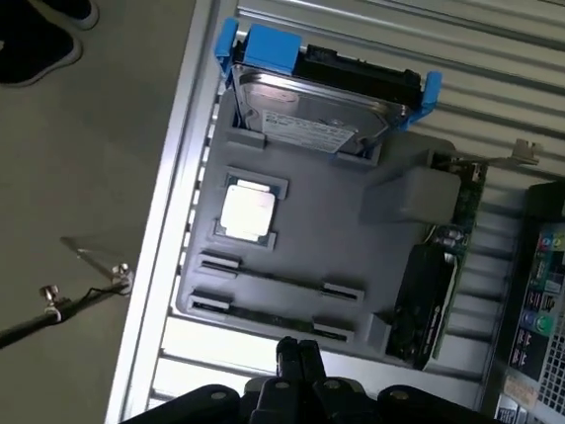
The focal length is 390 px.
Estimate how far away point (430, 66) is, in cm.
35.8
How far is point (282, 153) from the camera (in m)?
0.35
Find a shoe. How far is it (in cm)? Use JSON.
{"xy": [22, 63], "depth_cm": 113.8}
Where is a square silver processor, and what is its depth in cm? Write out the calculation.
Pixel: (250, 202)
Edges: (242, 238), (253, 182)
Apparent size = √((253 − 242)² + (238 − 182)²) = 57 px
True size ≈ 4.9 cm
Distance from the camera = focal length × true size ÷ apparent size = 390 × 4.9 ÷ 57 = 33.5 cm
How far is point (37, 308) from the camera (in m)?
1.19
